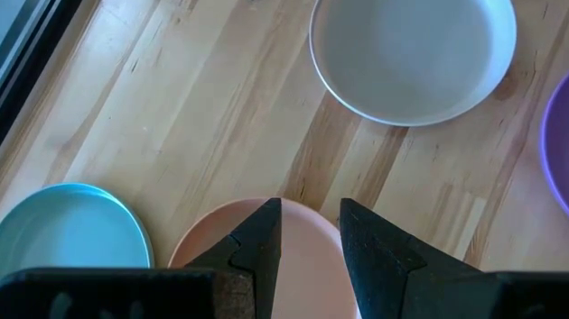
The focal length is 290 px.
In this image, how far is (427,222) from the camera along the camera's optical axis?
26.5 centimetres

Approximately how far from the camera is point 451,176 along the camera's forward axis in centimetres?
26.8

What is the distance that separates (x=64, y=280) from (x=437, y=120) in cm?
28.5

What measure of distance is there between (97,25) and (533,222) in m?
0.500

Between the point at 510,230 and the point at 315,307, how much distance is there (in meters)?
0.188

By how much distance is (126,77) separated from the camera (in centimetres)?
33.1

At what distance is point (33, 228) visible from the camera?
30.9cm

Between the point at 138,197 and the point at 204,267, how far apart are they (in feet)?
0.933

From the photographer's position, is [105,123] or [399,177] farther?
[105,123]

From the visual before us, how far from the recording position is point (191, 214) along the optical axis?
297 millimetres

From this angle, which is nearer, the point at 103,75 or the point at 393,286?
the point at 393,286

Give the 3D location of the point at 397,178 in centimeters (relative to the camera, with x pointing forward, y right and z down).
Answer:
(27.5, 10.7, 1.8)

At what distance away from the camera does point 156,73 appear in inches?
12.88

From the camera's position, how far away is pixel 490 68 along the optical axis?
0.270 meters

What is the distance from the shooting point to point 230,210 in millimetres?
277

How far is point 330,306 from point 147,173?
227mm

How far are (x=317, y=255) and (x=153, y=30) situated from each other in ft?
1.006

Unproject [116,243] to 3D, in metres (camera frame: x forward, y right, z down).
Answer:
(0.300, -0.172, 0.087)

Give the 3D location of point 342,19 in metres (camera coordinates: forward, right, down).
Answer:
(0.302, 0.060, -0.146)

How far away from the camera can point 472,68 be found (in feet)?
0.911

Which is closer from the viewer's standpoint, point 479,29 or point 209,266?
point 209,266

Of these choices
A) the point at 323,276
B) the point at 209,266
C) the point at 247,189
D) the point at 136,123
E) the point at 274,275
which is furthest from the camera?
the point at 136,123

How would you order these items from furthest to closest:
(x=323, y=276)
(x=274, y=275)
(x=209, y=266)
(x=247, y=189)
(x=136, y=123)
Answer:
(x=136, y=123) → (x=247, y=189) → (x=323, y=276) → (x=274, y=275) → (x=209, y=266)
